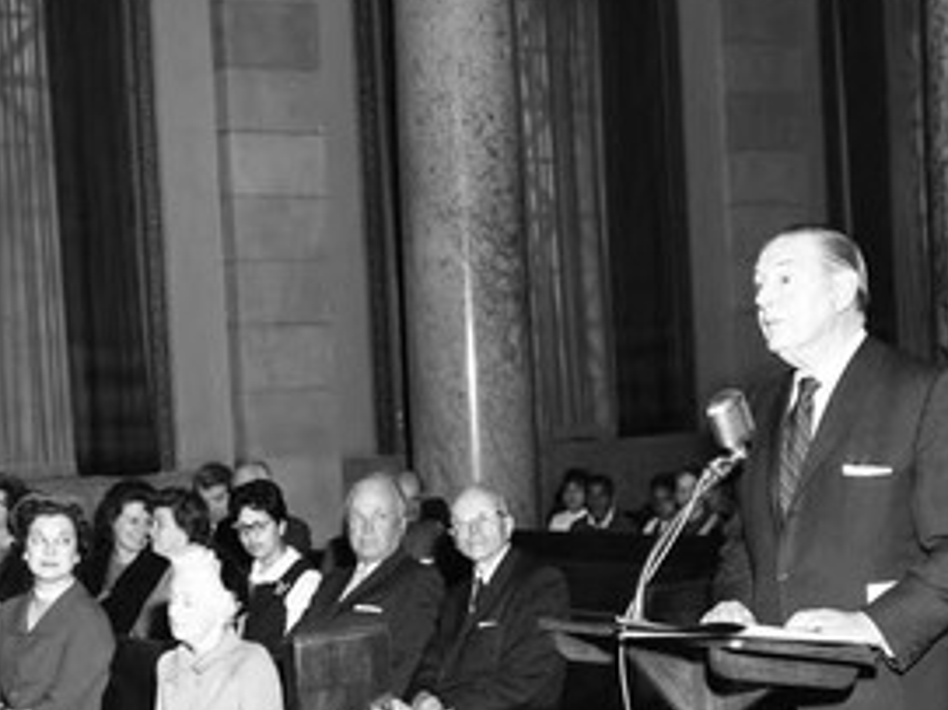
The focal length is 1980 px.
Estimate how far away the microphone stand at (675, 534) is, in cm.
376.4
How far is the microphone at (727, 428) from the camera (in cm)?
357.6
